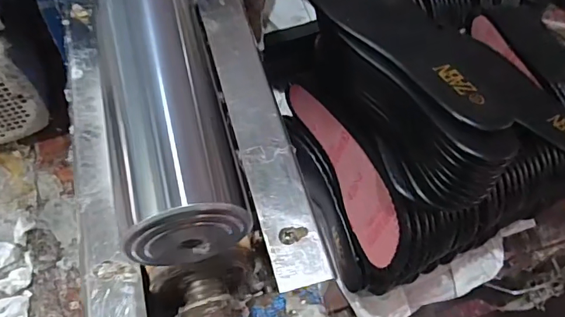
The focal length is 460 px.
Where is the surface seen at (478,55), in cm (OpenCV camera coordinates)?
(19.3, -10.2, 45.4)

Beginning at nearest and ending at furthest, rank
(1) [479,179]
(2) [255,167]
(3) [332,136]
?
(2) [255,167], (1) [479,179], (3) [332,136]

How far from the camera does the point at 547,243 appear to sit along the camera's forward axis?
0.545m

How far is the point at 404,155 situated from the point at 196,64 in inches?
8.34

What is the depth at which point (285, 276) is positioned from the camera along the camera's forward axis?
0.775 ft

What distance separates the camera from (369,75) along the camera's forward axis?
1.317 ft

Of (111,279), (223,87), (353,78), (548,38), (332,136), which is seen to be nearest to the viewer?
(111,279)

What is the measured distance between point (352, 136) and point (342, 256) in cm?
13.1

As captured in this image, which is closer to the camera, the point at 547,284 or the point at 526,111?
the point at 526,111

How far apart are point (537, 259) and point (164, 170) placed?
513 mm

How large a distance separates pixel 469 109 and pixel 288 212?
0.531 feet

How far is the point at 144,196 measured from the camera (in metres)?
0.185

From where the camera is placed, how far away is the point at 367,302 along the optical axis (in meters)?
0.477

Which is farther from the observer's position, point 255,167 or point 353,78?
point 353,78

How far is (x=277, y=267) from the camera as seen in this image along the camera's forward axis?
0.239 metres

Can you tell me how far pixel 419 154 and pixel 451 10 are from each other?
369 millimetres

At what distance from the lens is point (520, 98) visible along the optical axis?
43.3 cm

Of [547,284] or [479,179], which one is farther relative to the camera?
[547,284]

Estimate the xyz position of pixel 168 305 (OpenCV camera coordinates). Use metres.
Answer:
(-0.058, 0.074, 0.233)

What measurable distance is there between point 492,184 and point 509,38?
0.770ft

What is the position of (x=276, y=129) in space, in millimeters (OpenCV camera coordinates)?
(-3, -18, 285)

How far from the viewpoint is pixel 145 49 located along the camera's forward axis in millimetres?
226

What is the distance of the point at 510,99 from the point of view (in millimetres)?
428
